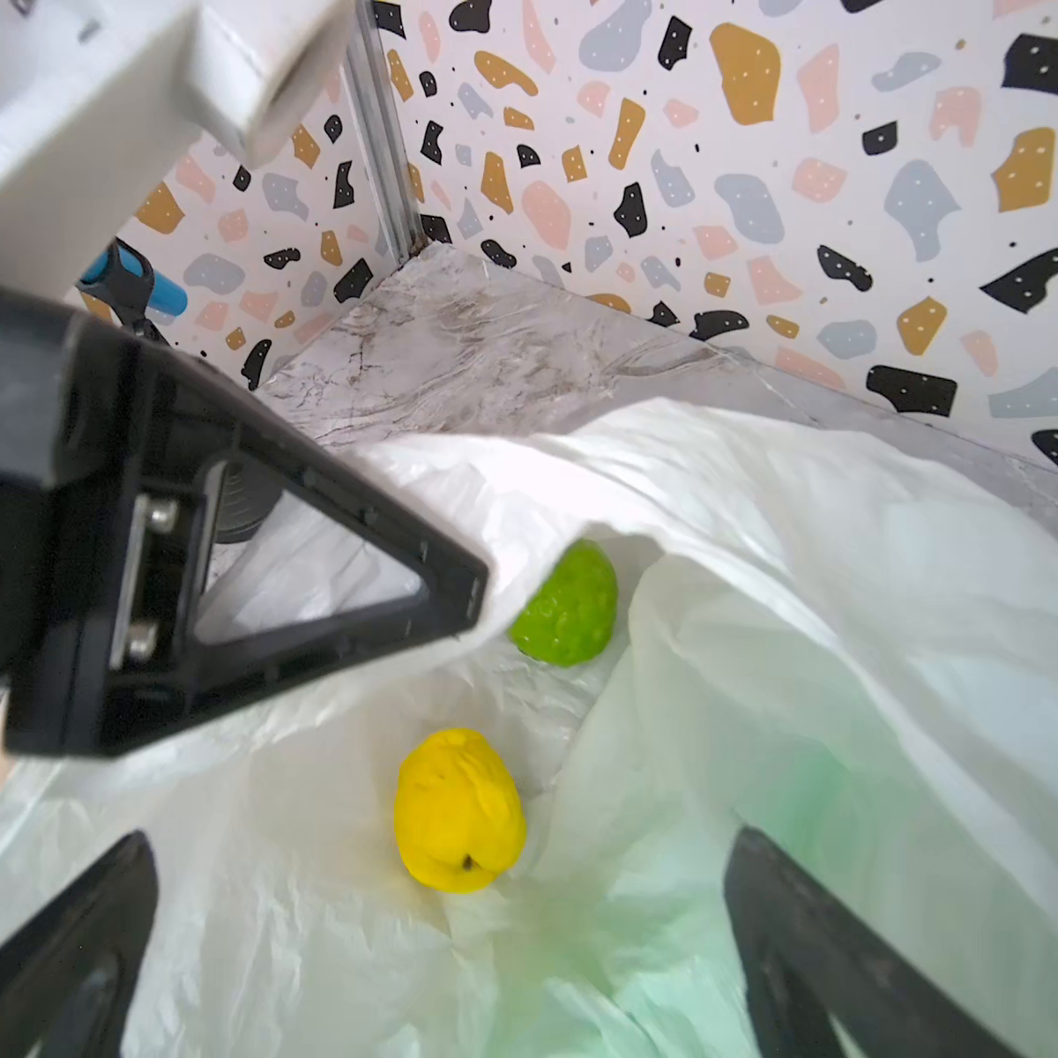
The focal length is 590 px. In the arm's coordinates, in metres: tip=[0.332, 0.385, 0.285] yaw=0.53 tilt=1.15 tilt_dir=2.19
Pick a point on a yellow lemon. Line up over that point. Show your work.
Yellow lemon: at (458, 812)
Spot straight below the gripper: (543, 978)
Gap right in the picture ≈ -0.031 m
Gap up in the picture ≈ 0.060 m
Picture right, in the arm's axes = (cos(yaw), sin(yaw)) = (cos(0.53), sin(0.53)) = (0.863, 0.506)
Picture up, in the arm's axes = (-sin(yaw), cos(yaw)) = (-0.506, 0.863)
Move = gap right × picture right + gap up × picture up = -0.031 × (0.863, 0.506) + 0.060 × (-0.506, 0.863) = (-0.057, 0.036) m
Goal = tip + move = (0.332, 0.385) + (-0.057, 0.036) = (0.275, 0.421) m
Distance to move = √((-0.057)² + 0.036²) = 0.067 m
Lined up already (within 0.02 m)? 0.067 ≥ 0.02, so no
